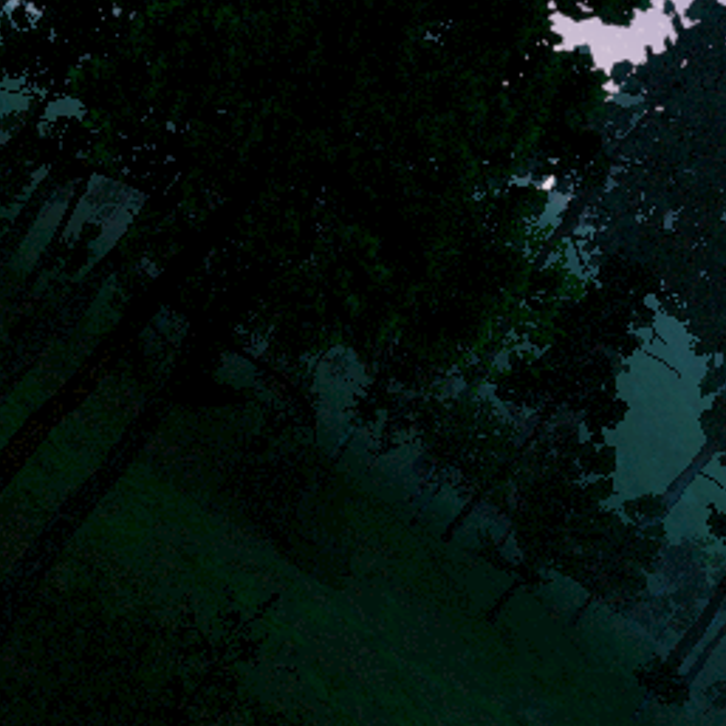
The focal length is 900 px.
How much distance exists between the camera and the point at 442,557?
6720cm

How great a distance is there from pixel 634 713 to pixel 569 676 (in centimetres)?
567

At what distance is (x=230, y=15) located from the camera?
44.4 feet

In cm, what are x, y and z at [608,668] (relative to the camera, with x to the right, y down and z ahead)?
(1728, 2100, 7220)

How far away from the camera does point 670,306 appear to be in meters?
78.8

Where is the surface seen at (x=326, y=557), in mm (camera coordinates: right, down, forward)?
(-2358, 10631, 54930)

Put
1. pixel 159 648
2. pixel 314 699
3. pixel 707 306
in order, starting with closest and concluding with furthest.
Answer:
pixel 159 648 → pixel 314 699 → pixel 707 306

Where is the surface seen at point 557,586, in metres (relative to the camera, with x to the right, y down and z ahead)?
(15.41, 17.17, 79.80)

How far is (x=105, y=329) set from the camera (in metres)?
21.3

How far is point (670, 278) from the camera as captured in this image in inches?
3114

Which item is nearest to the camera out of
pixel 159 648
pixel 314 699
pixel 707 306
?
pixel 159 648

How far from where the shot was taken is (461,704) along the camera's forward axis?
5284cm

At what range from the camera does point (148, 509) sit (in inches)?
1781

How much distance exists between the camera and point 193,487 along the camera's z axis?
2078 inches

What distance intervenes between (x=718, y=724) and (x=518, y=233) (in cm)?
7471

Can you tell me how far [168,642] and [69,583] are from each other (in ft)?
14.1

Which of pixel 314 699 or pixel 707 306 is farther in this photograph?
pixel 707 306

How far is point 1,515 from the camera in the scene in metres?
34.4

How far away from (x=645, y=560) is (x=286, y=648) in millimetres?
36463

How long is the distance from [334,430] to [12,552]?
150 feet

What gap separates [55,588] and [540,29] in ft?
86.6

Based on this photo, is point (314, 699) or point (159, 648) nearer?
point (159, 648)
